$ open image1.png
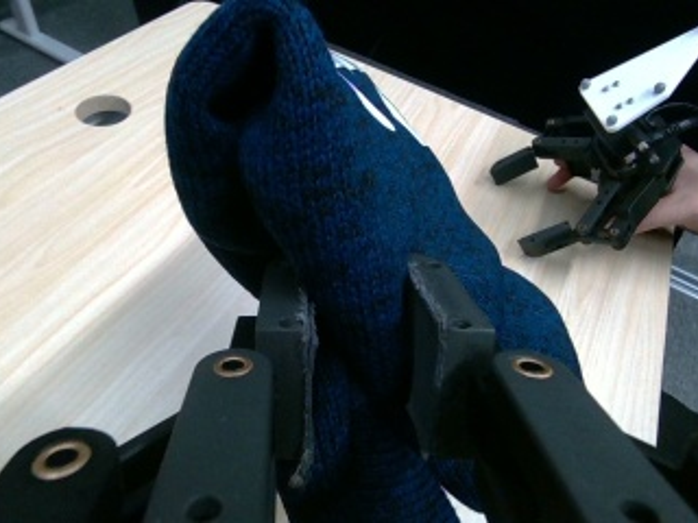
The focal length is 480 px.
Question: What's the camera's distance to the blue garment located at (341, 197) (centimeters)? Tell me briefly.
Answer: Close to 8.5 centimetres.

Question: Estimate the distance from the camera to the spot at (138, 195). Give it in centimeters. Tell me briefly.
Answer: Depth: 37.3 centimetres.

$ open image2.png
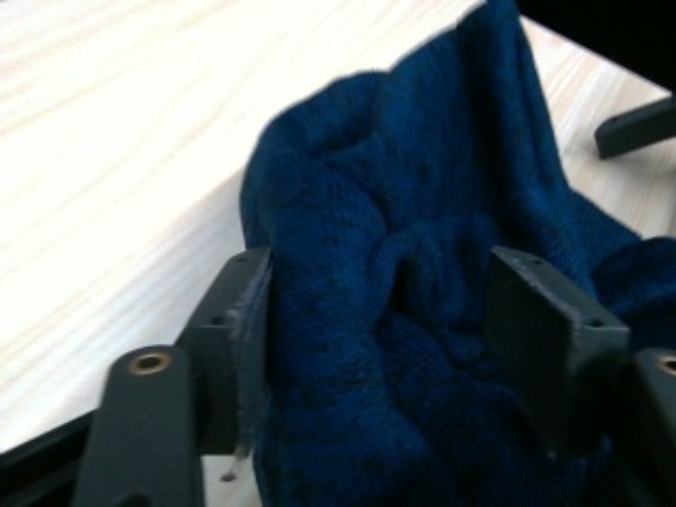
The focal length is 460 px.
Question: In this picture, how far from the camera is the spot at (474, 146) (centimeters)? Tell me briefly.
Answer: I'd say 16.2 centimetres.

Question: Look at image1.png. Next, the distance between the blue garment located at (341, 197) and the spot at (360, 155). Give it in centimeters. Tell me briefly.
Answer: Looks like 0.9 centimetres.

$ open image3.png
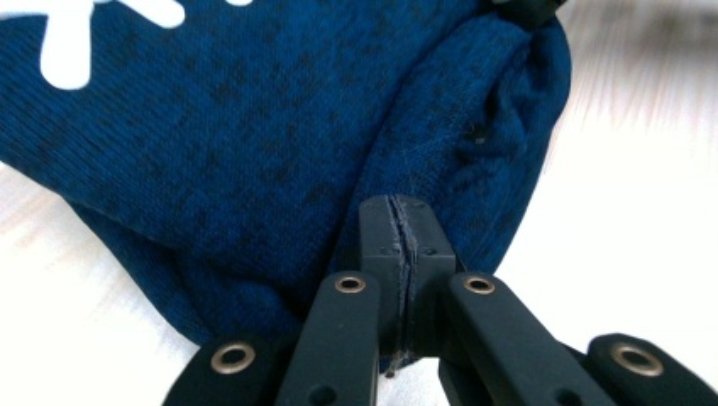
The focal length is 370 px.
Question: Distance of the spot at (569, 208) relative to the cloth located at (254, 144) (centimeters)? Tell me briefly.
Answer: Just about 13.5 centimetres.

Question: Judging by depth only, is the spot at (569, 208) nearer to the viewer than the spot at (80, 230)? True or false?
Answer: False.

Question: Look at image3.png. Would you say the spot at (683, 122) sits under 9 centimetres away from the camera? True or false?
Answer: False.

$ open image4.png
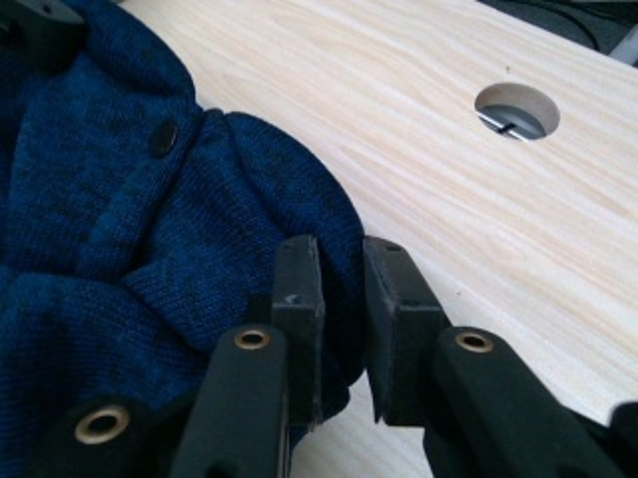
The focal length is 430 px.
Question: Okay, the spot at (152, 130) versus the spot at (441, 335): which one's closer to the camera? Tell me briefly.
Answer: Should be the spot at (441, 335).

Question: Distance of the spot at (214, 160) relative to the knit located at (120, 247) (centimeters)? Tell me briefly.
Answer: 3.1 centimetres

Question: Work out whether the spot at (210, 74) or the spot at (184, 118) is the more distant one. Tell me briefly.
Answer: The spot at (210, 74) is farther.

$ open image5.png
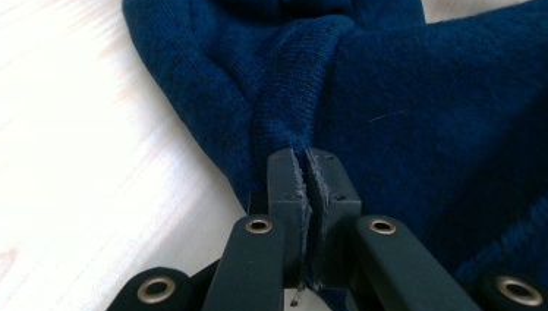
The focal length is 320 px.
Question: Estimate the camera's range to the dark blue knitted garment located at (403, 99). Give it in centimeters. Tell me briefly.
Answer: It's roughly 13.3 centimetres from the lens.

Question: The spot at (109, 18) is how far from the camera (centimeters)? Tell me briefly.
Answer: 19.8 centimetres or so.

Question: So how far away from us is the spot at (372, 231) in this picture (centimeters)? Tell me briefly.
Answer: Roughly 7.0 centimetres from the viewpoint.

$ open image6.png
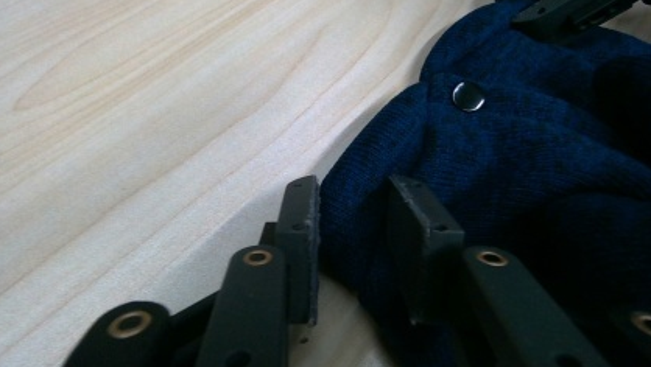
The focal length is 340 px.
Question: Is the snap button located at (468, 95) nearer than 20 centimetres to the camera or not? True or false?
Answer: True.

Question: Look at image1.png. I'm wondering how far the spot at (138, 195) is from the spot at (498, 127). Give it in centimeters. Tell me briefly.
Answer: Just about 37.5 centimetres.

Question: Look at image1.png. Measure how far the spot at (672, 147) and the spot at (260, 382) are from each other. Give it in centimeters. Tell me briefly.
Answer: 39.2 centimetres or so.

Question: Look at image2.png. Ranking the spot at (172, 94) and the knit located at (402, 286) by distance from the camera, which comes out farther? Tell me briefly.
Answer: The spot at (172, 94), by depth.

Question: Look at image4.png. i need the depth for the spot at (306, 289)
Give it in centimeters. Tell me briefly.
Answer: The depth is 7.7 centimetres.

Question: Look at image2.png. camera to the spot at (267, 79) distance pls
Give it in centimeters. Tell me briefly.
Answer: About 24.8 centimetres from the camera.

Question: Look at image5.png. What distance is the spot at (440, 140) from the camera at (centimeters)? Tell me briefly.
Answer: Close to 12.5 centimetres.

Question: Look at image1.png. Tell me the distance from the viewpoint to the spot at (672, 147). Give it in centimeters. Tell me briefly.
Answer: Estimated at 35.7 centimetres.

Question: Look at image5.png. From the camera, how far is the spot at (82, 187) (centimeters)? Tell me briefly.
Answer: It's 14.8 centimetres away.

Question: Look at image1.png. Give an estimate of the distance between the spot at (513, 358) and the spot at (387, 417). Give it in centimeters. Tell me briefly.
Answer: Around 3.0 centimetres, point to point.

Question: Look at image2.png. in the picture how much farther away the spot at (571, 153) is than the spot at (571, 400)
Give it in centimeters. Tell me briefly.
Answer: It's 18.8 centimetres farther away.

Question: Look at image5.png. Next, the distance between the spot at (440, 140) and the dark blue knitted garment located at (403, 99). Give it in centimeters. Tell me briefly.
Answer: It's about 2.2 centimetres.

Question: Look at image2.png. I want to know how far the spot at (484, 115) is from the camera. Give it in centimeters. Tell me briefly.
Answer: It's about 15.6 centimetres away.

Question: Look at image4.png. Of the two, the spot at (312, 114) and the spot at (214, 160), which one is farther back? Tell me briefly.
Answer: The more distant is the spot at (312, 114).

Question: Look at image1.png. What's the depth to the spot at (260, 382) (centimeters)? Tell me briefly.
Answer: I'd say 6.8 centimetres.

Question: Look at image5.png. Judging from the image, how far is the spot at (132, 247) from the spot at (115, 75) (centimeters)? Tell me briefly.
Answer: Just about 9.8 centimetres.

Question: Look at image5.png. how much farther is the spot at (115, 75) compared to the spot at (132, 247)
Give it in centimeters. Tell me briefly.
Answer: About 3.9 centimetres further away.

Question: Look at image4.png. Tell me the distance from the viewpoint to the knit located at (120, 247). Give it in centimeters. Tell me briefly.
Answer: 10.0 centimetres, roughly.

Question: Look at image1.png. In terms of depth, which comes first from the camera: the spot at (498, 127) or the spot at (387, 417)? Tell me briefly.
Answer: The spot at (387, 417).

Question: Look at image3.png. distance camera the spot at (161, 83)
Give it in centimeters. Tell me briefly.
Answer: Estimated at 10.3 centimetres.

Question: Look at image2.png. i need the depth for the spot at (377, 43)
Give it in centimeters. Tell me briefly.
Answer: Close to 28.5 centimetres.

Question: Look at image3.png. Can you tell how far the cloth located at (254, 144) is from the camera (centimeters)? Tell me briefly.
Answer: The camera is 11.4 centimetres from the cloth located at (254, 144).

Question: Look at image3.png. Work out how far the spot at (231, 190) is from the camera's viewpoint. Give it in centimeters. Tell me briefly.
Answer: 11.2 centimetres, roughly.

